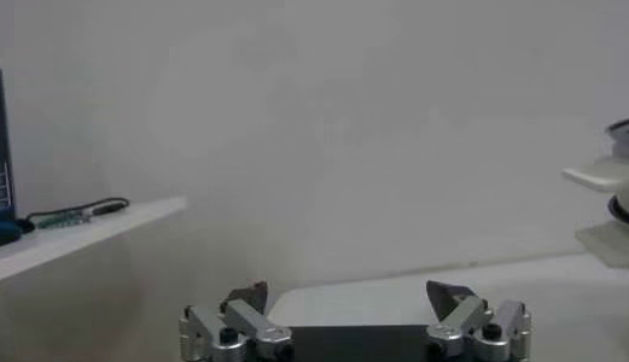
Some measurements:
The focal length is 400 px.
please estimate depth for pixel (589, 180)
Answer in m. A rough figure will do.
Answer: The depth is 0.30 meters.
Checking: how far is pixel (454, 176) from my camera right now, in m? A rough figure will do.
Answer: Pixel (454, 176) sits about 0.64 meters away.
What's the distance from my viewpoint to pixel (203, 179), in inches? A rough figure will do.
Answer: Approximately 29 inches.
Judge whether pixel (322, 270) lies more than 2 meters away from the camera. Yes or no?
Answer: No.
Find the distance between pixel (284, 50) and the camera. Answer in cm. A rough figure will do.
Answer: That's 67 centimeters.
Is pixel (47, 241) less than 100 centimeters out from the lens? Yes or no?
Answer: Yes.
